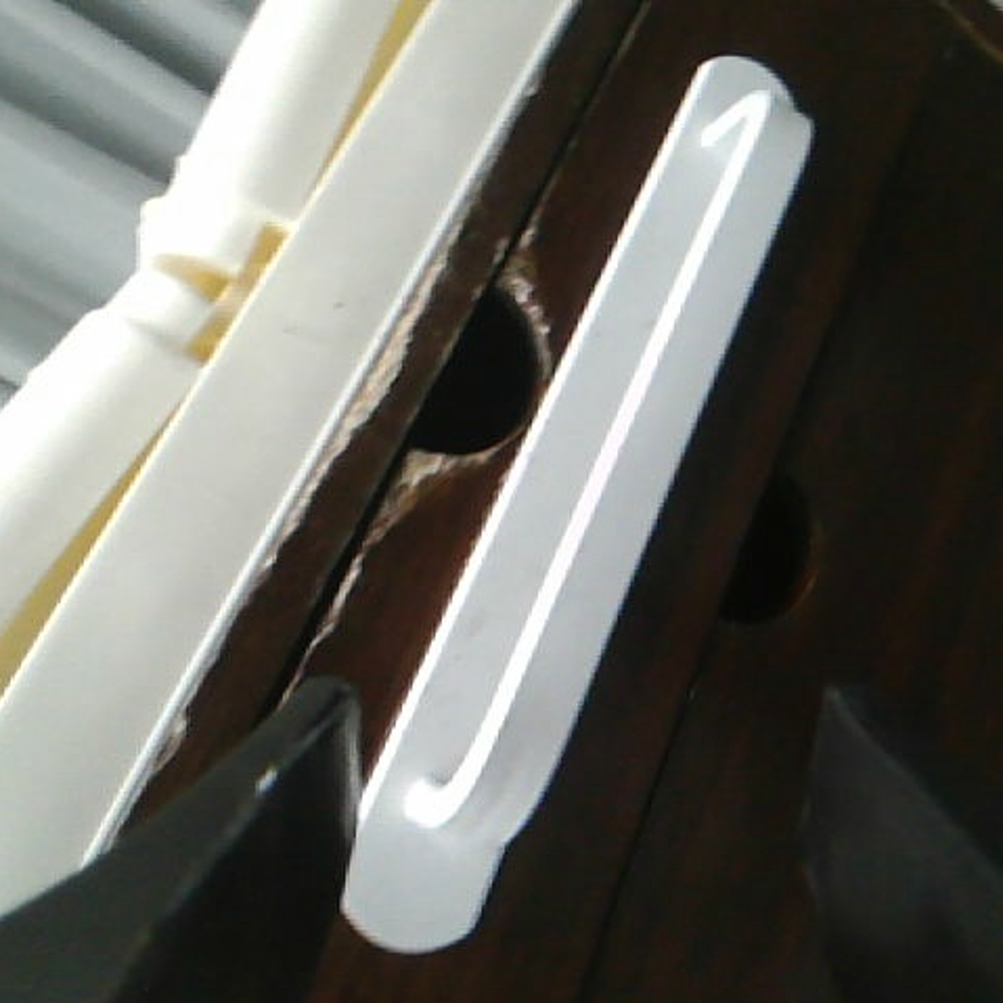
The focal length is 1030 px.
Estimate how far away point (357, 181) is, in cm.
22.4
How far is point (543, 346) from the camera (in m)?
0.23
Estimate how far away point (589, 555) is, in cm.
18.0
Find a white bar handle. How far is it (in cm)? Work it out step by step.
Pixel: (585, 480)
Opposite edges: (388, 947), (770, 73)
Apparent span = sqrt((770 - 388)^2 + (947 - 73)^2) = 954 px
True span: about 19.3 cm
Distance from the camera = focal length * true span / apparent span = 1030 * 19.3 / 954 = 20.8 cm
